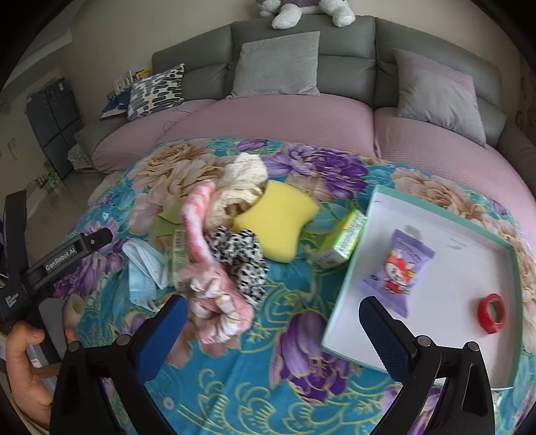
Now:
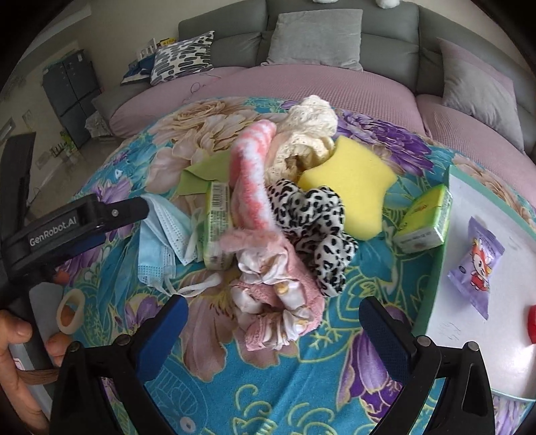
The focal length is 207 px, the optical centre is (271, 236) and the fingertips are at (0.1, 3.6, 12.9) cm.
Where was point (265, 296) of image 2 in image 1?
[211, 306]
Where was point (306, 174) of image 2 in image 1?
[236, 219]
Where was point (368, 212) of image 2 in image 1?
[285, 241]
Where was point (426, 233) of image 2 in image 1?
[330, 253]
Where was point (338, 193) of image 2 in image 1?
[255, 232]
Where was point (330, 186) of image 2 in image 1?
[250, 228]
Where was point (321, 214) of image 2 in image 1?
[239, 250]
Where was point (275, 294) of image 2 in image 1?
[215, 304]
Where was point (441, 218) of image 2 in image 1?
[345, 239]
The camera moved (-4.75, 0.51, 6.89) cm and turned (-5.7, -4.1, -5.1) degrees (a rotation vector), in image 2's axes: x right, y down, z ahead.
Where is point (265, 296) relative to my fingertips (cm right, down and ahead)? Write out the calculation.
Match in image 1: (211, 306)
Lens distortion: too large to triangulate
Estimated depth ≈ 13.3 cm
Right of the camera = (x - centre x) * depth / focal length = (265 - 271) * 13.3 / 207 = -0.4 cm
Down from the camera = (y - centre y) * depth / focal length = (296 - 236) * 13.3 / 207 = 3.9 cm
From the fingertips = (right, down, depth) - fingertips = (-0.4, 3.9, 13.3) - (0.1, 3.6, 12.9) = (-0.5, 0.3, 0.4) cm
Between the fingers? yes
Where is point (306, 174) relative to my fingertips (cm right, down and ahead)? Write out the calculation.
Match in image 1: (236, 219)
Lens distortion: small
Without the rotation = (236, 219) rotated by (5.7, 4.1, 5.1) degrees = (253, 196)
Shift in x = 253 - 306 = -53 px
Pixels from centre = 253 - 271 = -18 px
Depth = (focal length * move right - pixels from centre * move ahead) / shift = (207 * (-4.75) - (-18) * 6.89) / (-53) = (-983.25 - (-124.02)) / (-53) = -859.23 / (-53) = 16.2 cm
Right of the camera ≈ 2.8 cm
Down from the camera ≈ -5.1 cm
From the fingertips = (right, down, depth) - fingertips = (2.8, -5.1, 16.2) - (0.1, 3.6, 12.9) = (2.7, -8.7, 3.3) cm
Between the fingers? no
